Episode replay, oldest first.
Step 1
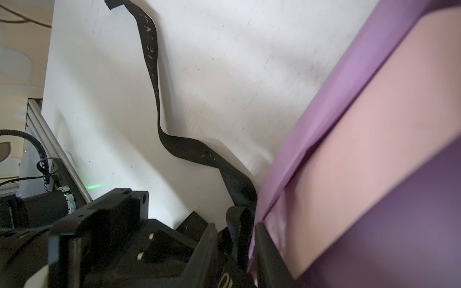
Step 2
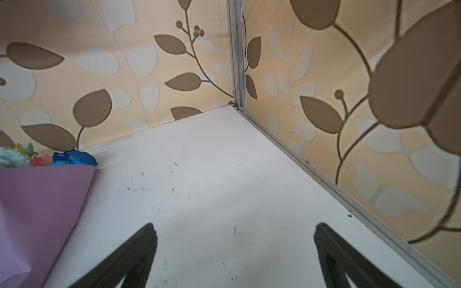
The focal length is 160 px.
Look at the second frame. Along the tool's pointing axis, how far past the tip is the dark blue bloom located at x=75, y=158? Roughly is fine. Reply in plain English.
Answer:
The dark blue bloom located at x=75, y=158: 21 centimeters.
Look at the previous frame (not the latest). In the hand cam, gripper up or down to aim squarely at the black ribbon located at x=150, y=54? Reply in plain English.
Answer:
Camera frame says up.
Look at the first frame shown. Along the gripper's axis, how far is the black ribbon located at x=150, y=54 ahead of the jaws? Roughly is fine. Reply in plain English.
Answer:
16 centimeters along the approach axis.
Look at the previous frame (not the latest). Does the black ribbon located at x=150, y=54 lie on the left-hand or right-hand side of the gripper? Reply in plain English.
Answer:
From what I can see, left.
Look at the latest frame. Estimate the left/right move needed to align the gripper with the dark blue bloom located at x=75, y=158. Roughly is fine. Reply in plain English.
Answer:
It comes to 32 centimeters to the left.
